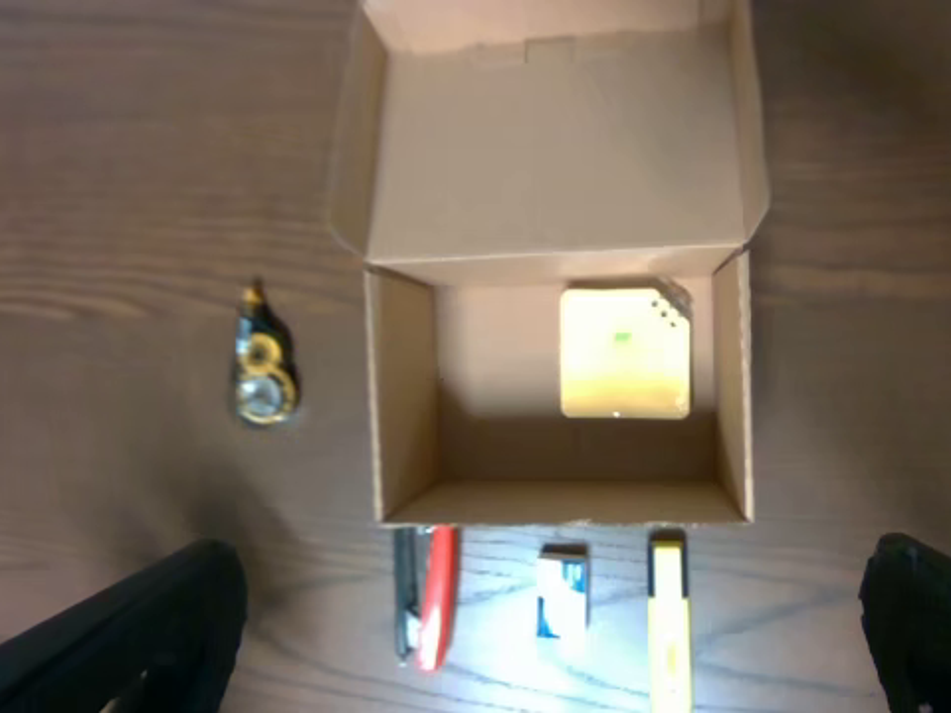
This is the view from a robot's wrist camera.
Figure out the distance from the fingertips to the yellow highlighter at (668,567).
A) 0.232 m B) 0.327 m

B) 0.327 m

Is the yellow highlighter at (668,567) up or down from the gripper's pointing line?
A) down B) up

A) down

